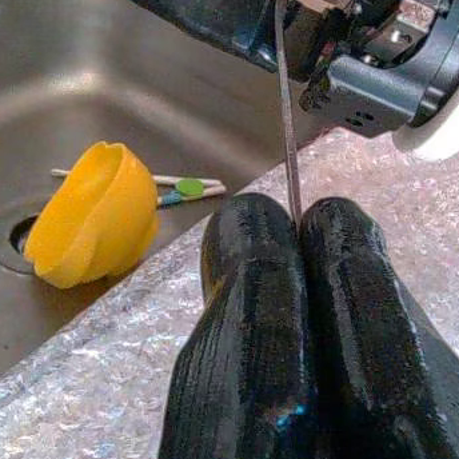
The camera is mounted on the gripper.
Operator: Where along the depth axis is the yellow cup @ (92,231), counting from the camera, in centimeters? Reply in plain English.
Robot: In this image, the depth of the yellow cup @ (92,231) is roughly 37.1 cm.
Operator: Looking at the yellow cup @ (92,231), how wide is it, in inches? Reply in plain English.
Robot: The width of the yellow cup @ (92,231) is 4.2 in.
